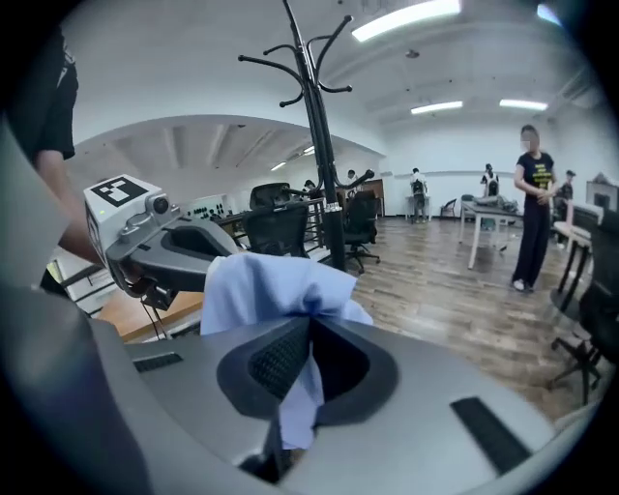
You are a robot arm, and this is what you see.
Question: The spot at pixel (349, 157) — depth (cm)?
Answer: Approximately 492.1 centimeters.

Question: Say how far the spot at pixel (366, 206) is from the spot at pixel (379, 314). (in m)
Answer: Approximately 1.574 meters.

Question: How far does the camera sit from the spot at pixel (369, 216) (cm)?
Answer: Approximately 204.3 centimeters.

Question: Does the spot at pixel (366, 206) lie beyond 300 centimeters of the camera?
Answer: No.

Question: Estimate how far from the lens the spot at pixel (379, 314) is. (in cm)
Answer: Approximately 114.5 centimeters.

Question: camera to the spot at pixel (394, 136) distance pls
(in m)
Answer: Approximately 3.585 meters.

